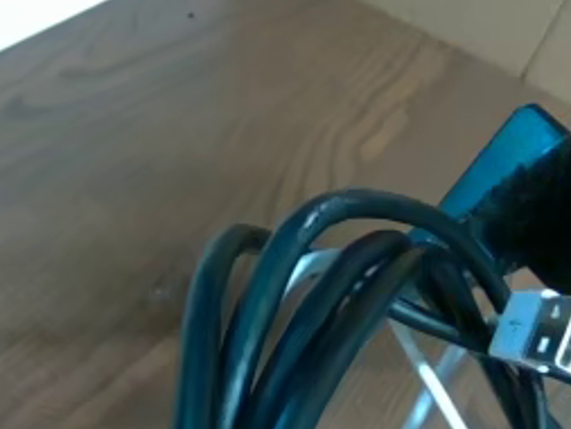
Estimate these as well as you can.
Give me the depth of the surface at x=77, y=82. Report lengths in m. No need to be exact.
It's 0.70 m away.
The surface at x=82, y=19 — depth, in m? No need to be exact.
It's about 0.77 m away.
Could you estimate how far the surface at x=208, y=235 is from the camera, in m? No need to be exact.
Somewhere near 0.60 m.
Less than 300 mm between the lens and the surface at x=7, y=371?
No
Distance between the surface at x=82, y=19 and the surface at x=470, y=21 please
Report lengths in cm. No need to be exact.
Best guess: 45 cm.
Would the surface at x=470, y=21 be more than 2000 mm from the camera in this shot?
No
